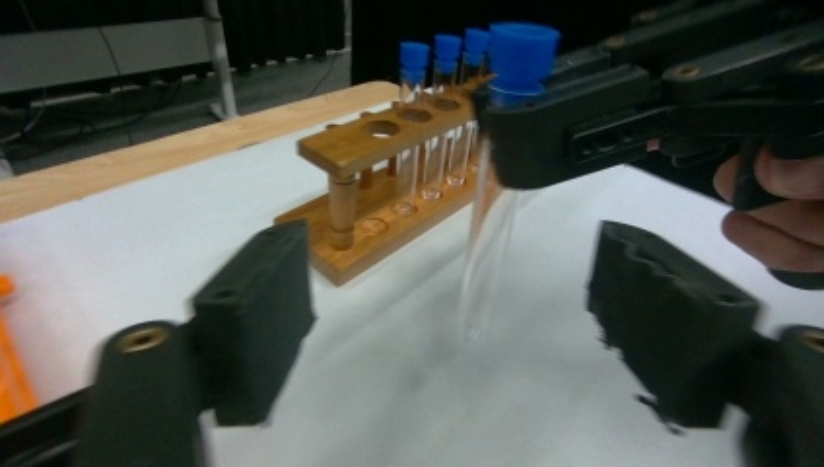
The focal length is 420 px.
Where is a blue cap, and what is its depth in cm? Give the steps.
Position in the image: (521, 41)
Edges: (490, 58), (552, 58)
Size in the image = 552 - 490 = 62 px
Real size ≈ 1.5 cm
Distance = focal length * real size / size in the image = 420 * 1.5 / 62 = 10.2 cm
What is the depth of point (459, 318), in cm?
25.1
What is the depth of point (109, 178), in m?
0.357
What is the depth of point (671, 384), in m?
0.073
